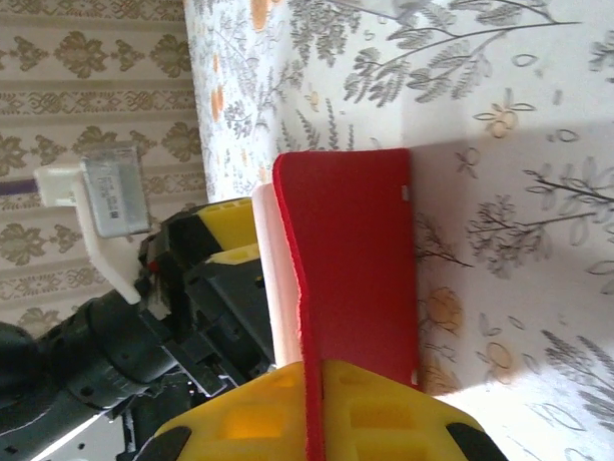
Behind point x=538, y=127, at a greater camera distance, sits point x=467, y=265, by 3.1 centimeters.
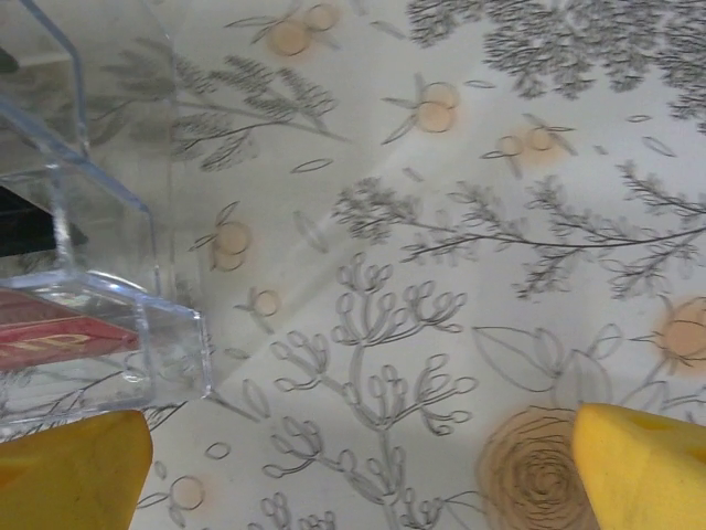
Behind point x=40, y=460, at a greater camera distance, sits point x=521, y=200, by 5.0 centimeters.
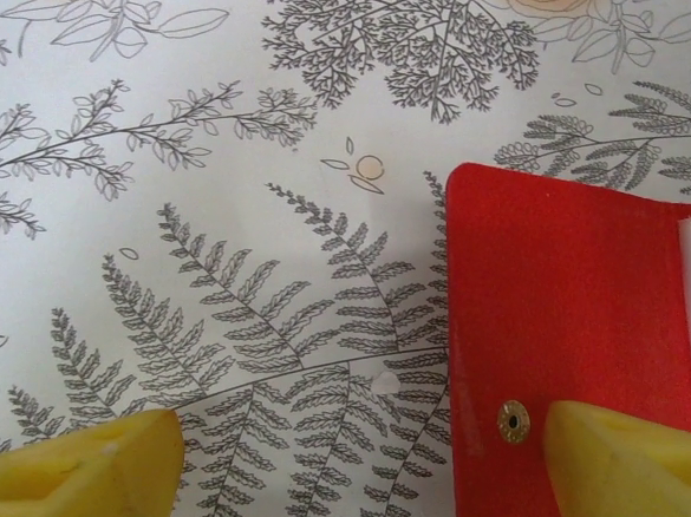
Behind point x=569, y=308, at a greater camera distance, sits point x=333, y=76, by 2.4 centimeters.
